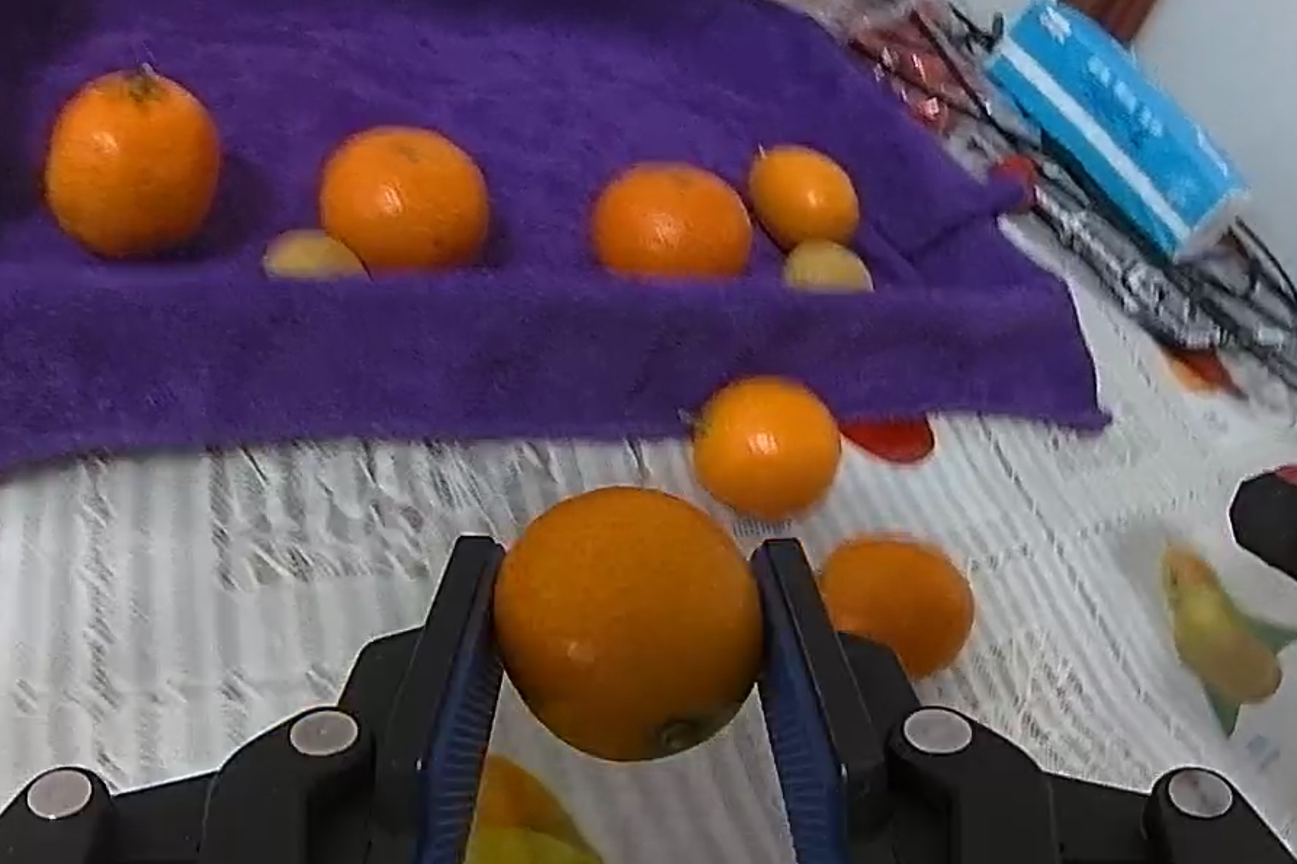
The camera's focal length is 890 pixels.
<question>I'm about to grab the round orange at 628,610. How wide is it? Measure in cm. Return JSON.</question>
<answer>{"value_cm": 3.0}</answer>
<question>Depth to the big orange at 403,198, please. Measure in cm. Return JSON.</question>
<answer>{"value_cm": 20.0}</answer>
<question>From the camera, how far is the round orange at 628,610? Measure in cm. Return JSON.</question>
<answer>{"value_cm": 9.4}</answer>
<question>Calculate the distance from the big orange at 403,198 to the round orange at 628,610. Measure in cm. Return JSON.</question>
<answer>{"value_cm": 13.3}</answer>
